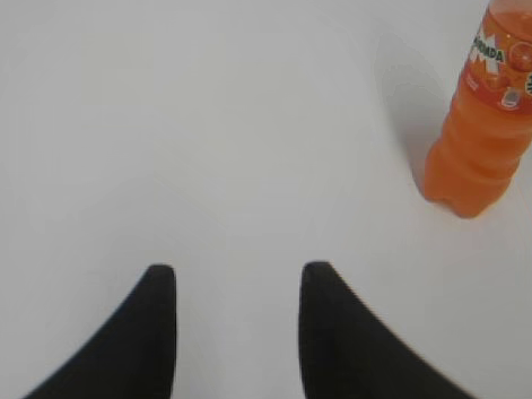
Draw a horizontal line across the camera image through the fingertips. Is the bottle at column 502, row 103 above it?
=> yes
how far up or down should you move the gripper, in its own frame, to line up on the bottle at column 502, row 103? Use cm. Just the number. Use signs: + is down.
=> 2.5
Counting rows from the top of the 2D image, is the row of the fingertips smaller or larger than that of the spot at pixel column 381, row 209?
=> larger
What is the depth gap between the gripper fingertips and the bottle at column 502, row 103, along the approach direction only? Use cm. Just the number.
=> 22.9
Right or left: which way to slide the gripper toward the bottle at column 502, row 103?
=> right
